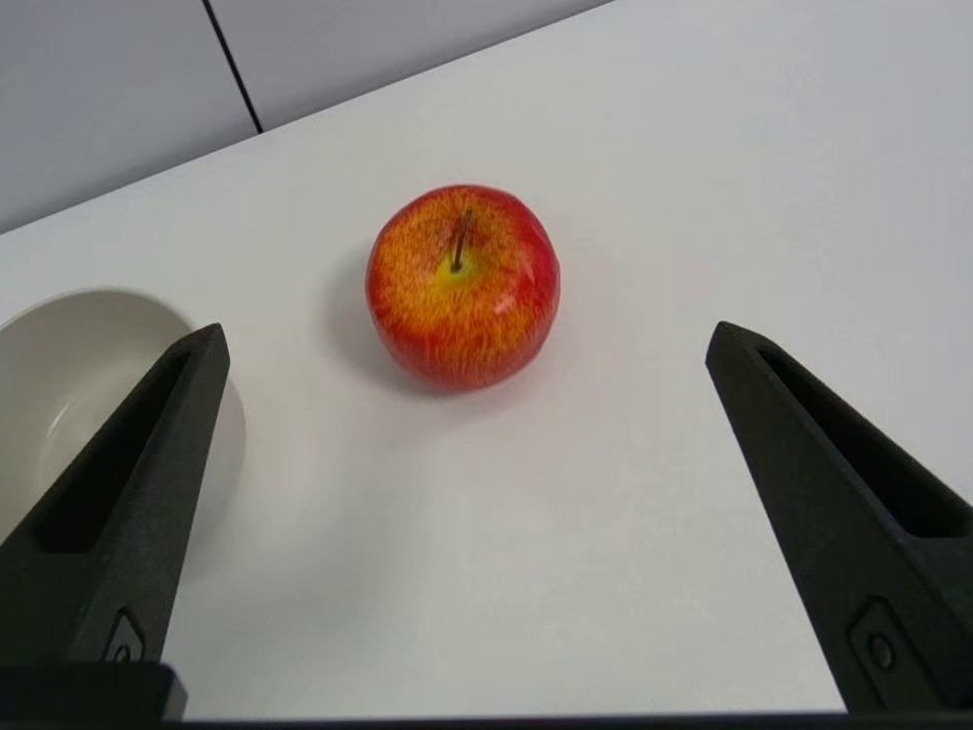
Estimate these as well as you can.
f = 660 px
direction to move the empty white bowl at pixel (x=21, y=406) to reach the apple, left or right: right
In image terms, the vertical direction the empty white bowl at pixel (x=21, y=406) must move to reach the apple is up.
